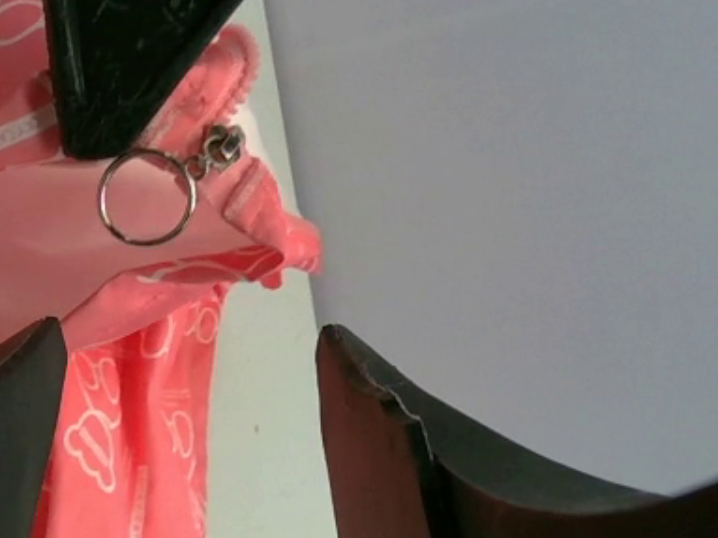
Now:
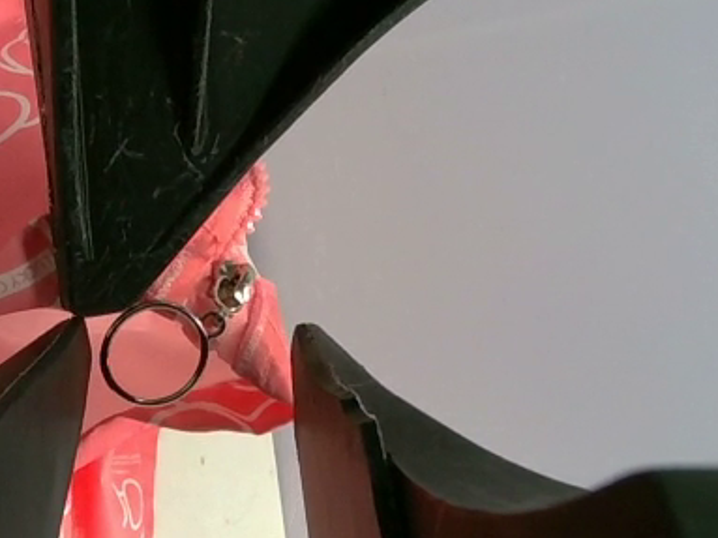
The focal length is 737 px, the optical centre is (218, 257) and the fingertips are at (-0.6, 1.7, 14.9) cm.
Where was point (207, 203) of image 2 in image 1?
[187, 53]
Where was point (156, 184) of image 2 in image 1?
[140, 35]
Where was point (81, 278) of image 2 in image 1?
[76, 121]
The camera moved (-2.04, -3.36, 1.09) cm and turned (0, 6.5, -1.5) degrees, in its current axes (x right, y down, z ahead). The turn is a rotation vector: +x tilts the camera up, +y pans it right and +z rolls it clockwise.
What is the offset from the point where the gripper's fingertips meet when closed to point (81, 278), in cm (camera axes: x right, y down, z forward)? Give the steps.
In image 1: (76, 121)
Lens distortion: small
Without the rotation = (76, 121) rotated by (0, -6.5, 1.5) degrees = (-9, 112)
Disparity in y = 112 - 278 = -166 px
Pixels from centre = 112 - 257 = -145 px
Depth = (focal length * move down - pixels from centre * move ahead) / disparity = (737 * (-3.36) - (-145) * 1.09) / (-166) = (-2476.32 - (-158.05)) / (-166) = -2318.27 / (-166) = 14.0 cm
Right of the camera = (x - centre x) * depth / focal length = (81 - 218) * 14.0 / 737 = -2.6 cm
Down from the camera = (y - centre y) * depth / focal length = (278 - 257) * 14.0 / 737 = 0.4 cm
From the fingertips = (right, down, depth) - fingertips = (-2.6, 0.4, 14.0) - (-0.6, 1.7, 14.9) = (-2.0, -1.3, -0.9) cm
Is that point where the fingertips would close? maybe
